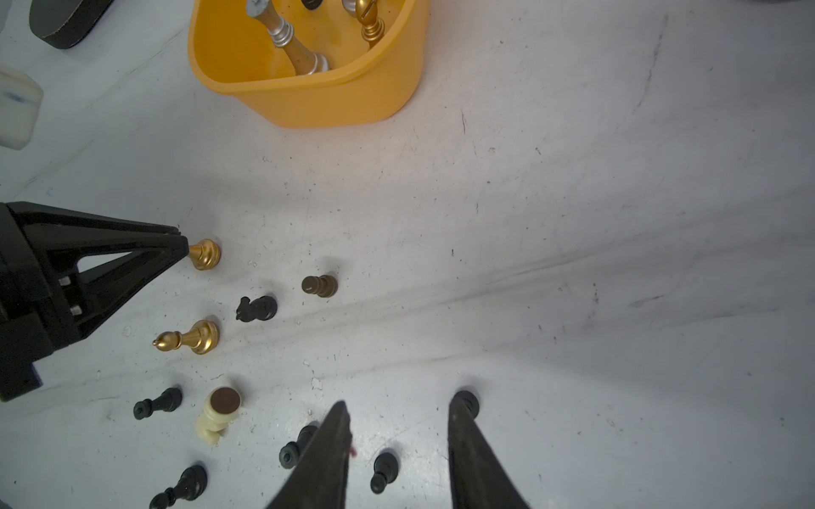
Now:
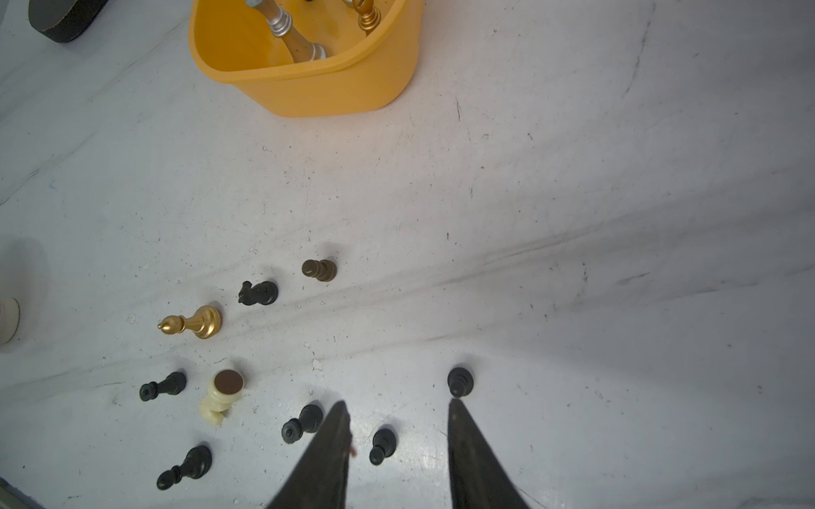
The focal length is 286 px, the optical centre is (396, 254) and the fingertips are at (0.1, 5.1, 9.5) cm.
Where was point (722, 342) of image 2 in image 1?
[740, 369]
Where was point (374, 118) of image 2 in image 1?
[377, 130]
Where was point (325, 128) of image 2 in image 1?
[327, 139]
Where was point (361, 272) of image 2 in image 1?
[362, 288]
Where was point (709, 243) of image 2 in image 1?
[726, 265]
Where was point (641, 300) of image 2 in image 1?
[655, 323]
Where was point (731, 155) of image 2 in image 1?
[747, 174]
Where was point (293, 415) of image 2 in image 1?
[291, 437]
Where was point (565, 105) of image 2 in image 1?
[574, 119]
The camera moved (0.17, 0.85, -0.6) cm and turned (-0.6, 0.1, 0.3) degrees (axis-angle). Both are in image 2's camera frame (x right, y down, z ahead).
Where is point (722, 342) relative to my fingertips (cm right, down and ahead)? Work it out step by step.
Match in image 1: (740, 369)
Lens distortion: small
Corrected for the turn = (740, 369) rotated by (0.6, -0.1, -0.3) degrees = (738, 364)
Parallax in y = 364 − 342 = 22 px
Pixels from centre = 364 − 254 = 110 px
Depth = (focal length × move down − pixels from centre × move ahead) / parallax = (286 × 0.85 − 110 × (-0.6)) / 22 = (243.1 − (-66)) / 22 = 309.1 / 22 = 14.1 cm
Right of the camera ≈ 16.1 cm
Down from the camera ≈ 4.0 cm
Offset = (right, down, depth) − fingertips = (16.1, 4.0, 14.1) − (0.1, 5.1, 9.5) = (16.0, -1.1, 4.6) cm
Between the fingers? no
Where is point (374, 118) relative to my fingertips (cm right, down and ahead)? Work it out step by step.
Match in image 1: (377, 130)
Lens distortion: small
Corrected for the turn = (377, 130) rotated by (0.6, -0.1, -0.3) degrees = (376, 127)
Parallax in y = 127 − 118 = 9 px, too small to triangulate
Estimated depth ≈ 22.5 cm
Right of the camera ≈ -1.7 cm
Down from the camera ≈ -9.9 cm
Offset = (right, down, depth) − fingertips = (-1.7, -9.9, 22.5) − (0.1, 5.1, 9.5) = (-1.8, -15.0, 13.0) cm
Between the fingers? no
